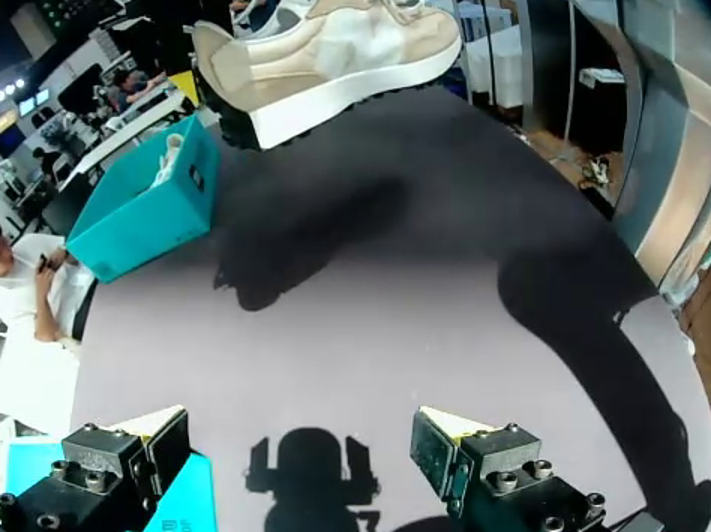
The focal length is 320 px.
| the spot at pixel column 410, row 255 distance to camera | 423 mm |
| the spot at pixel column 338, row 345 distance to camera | 362 mm |
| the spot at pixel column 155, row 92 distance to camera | 2498 mm |
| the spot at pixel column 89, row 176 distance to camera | 1839 mm |
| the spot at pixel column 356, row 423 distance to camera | 300 mm |
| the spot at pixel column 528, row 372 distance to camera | 294 mm |
